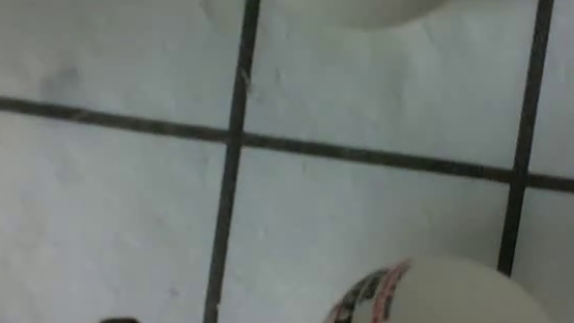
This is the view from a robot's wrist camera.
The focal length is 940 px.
Question: Depth reading at point [433, 94] (mm)?
Answer: 154 millimetres

Question: What's the distance to point [338, 237] from the camera position (mm)?
Answer: 158 millimetres

Question: depth from camera for point [164, 280]
Answer in mm.
Answer: 162 millimetres

Question: Depth of point [18, 86] from the viewer (mm)?
Answer: 162 millimetres

Question: Point [541, 316]: more than 200 millimetres from the lens or not? True or false?
Answer: false

Question: Based on this photo, what's the distance between point [164, 280] and point [338, 237] (mm)?
Answer: 30 millimetres

